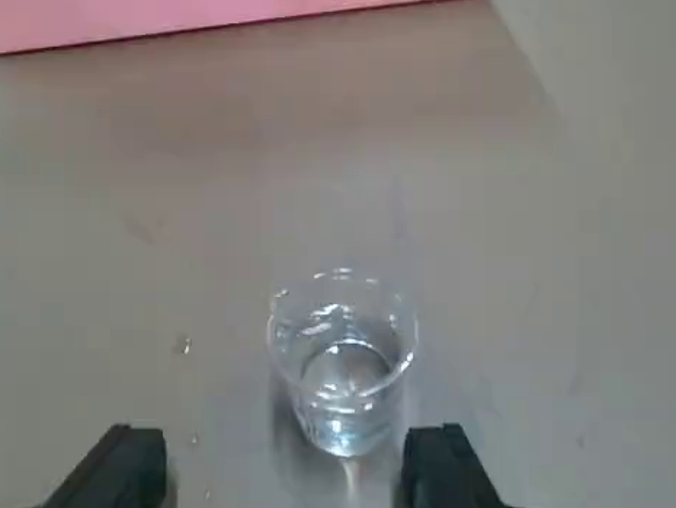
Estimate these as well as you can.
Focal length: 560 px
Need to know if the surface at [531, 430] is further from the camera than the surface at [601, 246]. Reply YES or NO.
NO
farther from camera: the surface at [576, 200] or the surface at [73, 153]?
surface at [73, 153]
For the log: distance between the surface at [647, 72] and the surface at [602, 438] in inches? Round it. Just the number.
8
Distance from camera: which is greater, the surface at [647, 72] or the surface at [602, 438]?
surface at [647, 72]
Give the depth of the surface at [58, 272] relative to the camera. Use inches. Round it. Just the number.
9
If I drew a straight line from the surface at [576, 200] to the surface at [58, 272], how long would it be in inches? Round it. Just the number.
8
